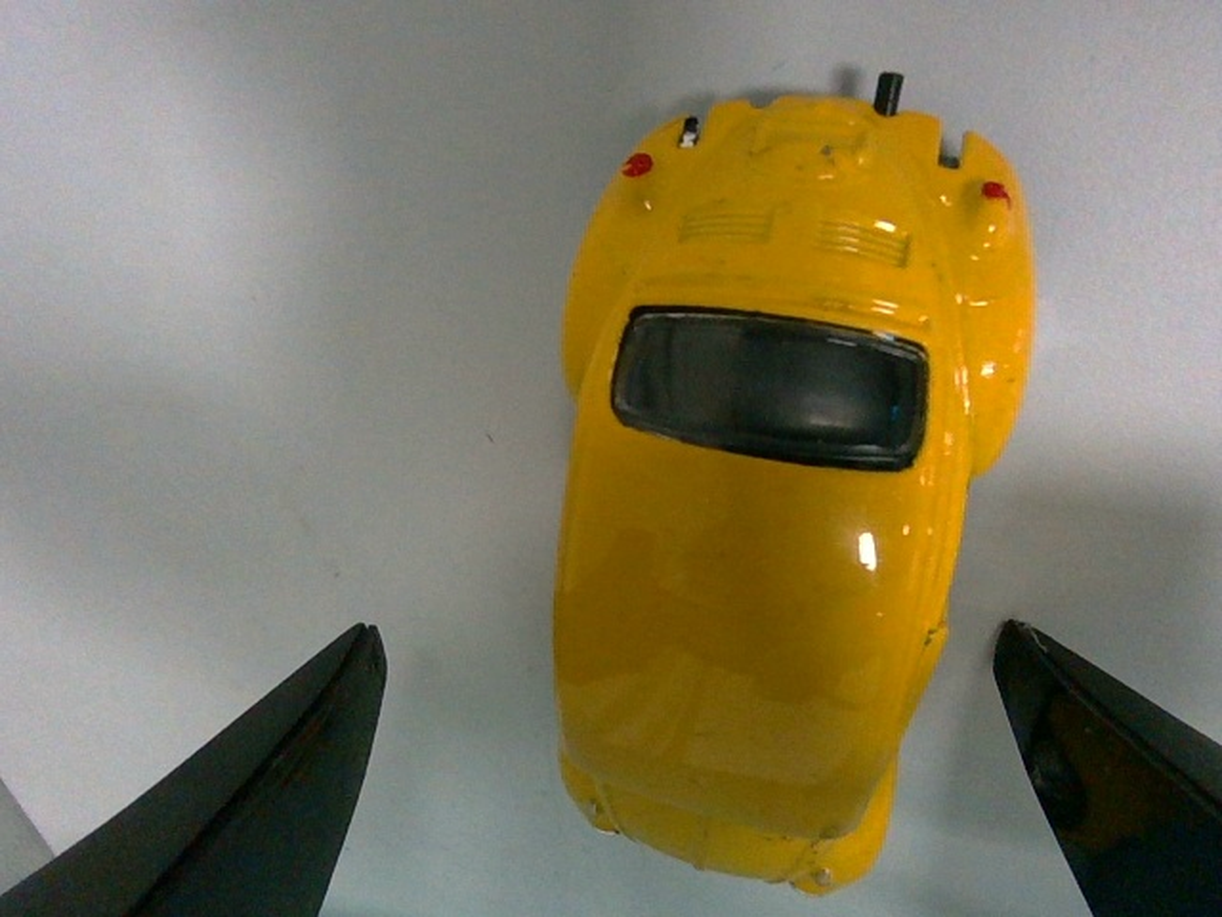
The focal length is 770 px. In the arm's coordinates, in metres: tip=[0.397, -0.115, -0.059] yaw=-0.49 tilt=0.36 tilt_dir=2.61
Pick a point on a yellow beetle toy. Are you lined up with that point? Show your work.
Yellow beetle toy: at (799, 310)
Where the gripper would land: (677, 629)
Error right in the picture ≈ 0.011 m
Error up in the picture ≈ 0.049 m
Picture right, in the arm's axes = (cos(yaw), sin(yaw)) = (cos(-0.49), sin(-0.49)) = (0.882, -0.471)
Picture up, in the arm's axes = (-sin(yaw), cos(yaw)) = (0.471, 0.882)
Move = error right · picture right + error up · picture up = 0.011 · (0.882, -0.471) + 0.049 · (0.471, 0.882) = (0.033, 0.038) m
New position = tip + move = (0.397, -0.115) + (0.033, 0.038) = (0.430, -0.077) m
Length of the move = √(0.033² + 0.038²) = 0.050 m
Lined up (within 0.02 m)? 0.050 ≥ 0.02, so no
